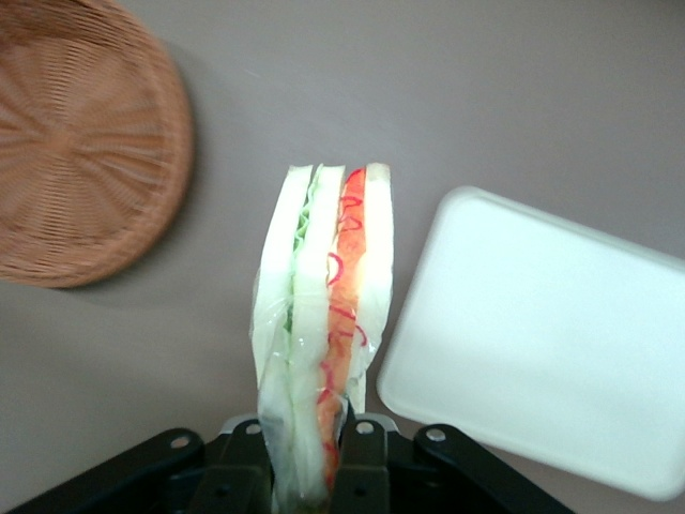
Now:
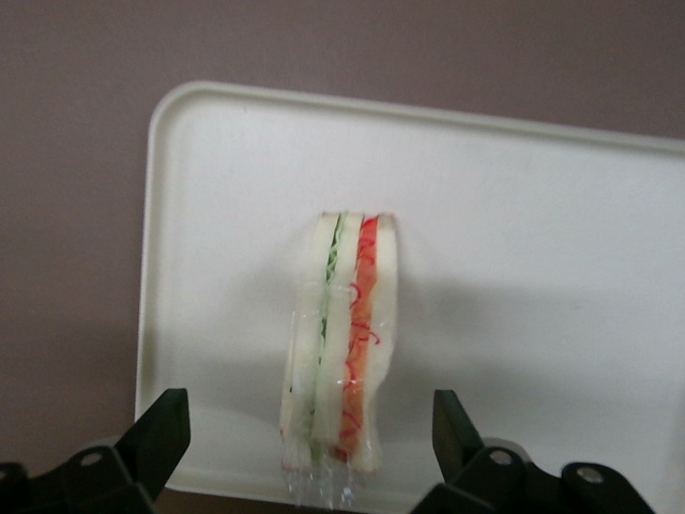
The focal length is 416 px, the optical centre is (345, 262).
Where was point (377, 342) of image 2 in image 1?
moved
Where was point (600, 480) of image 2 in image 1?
on the gripper
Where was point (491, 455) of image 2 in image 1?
on the gripper
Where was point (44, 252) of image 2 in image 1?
hidden
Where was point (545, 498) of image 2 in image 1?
on the gripper
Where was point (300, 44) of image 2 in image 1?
[530, 176]
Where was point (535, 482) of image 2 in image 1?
on the gripper
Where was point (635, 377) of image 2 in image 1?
[670, 398]
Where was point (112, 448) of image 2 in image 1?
on the gripper
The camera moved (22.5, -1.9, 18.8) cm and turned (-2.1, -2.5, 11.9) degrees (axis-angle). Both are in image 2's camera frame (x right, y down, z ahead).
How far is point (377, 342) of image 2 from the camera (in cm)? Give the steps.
In image 1: it moved, so can't triangulate
Depth by eye ≈ 20.8 cm
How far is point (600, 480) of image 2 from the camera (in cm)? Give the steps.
In image 1: it moves with the camera, so can't triangulate
Depth by eye ≈ 9.3 cm
